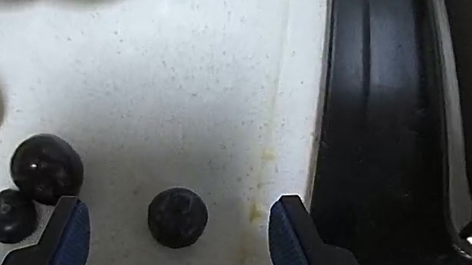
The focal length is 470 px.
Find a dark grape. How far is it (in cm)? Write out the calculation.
Location: (178, 217)
Edges: (178, 187), (178, 248)
Apparent size = 248 − 187 = 61 px
True size ≈ 2.2 cm
Depth = focal length × true size ÷ apparent size = 470 × 2.2 ÷ 61 = 17.0 cm
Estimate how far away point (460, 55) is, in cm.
17.0
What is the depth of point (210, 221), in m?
0.174
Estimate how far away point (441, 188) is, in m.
0.165
